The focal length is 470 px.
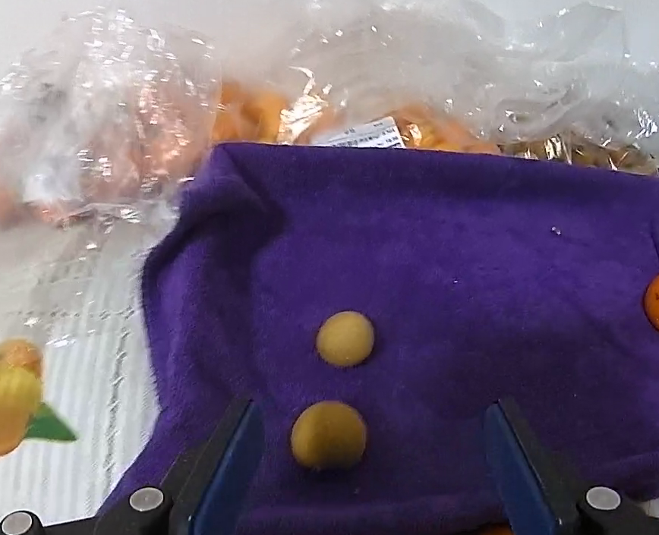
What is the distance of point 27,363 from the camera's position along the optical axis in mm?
197

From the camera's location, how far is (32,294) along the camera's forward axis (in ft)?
0.740

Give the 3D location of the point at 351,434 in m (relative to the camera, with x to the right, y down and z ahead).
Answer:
(0.008, 0.061, 0.164)

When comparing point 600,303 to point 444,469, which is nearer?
point 444,469

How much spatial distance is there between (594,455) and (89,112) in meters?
0.326

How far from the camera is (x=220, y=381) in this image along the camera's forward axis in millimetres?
172

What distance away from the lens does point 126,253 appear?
25.2 cm

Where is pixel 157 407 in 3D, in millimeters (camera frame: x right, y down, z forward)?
(-76, 60, 189)

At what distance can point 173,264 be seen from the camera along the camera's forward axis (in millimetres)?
206

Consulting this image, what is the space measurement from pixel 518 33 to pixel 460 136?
0.308 ft

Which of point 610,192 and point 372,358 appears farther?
point 610,192

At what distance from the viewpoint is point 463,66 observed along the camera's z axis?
29.7cm

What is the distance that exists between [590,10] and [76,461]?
39.6 centimetres

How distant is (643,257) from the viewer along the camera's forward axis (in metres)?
0.275

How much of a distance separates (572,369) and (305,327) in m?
0.135

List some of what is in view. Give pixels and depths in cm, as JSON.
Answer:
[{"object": "fruit-print tablecloth", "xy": [1, 293], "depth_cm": 22.5}, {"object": "purple towel", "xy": [459, 253], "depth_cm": 26.3}]

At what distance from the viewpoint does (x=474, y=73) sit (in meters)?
0.299
